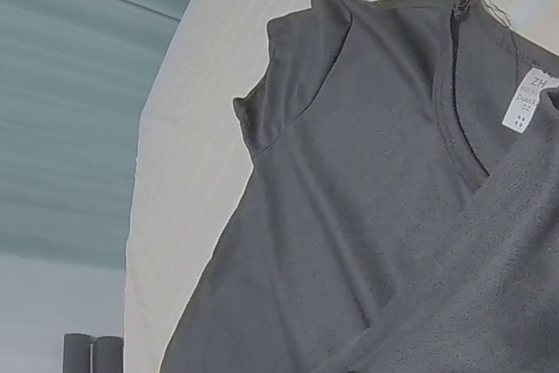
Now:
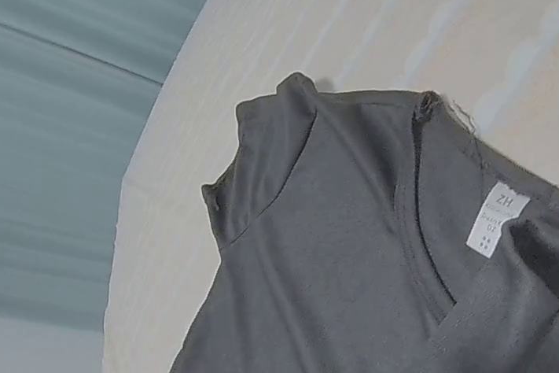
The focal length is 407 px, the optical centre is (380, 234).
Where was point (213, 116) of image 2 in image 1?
[239, 39]
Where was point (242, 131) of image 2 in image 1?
[273, 46]
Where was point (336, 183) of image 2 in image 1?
[373, 82]
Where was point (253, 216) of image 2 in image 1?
[286, 123]
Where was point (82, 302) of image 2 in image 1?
[102, 239]
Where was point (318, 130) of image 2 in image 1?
[355, 35]
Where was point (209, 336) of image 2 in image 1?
[240, 241]
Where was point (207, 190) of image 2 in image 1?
[239, 104]
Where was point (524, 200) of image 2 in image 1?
[556, 81]
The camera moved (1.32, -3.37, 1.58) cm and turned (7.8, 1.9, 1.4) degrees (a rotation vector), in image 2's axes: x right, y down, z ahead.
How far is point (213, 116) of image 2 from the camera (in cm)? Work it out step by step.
Match in image 1: (239, 39)
Lens distortion: too large to triangulate
Estimated depth ≈ 56.3 cm
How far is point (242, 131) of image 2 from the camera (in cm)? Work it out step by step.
Match in image 1: (273, 46)
Lens distortion: too large to triangulate
Estimated depth ≈ 41.9 cm
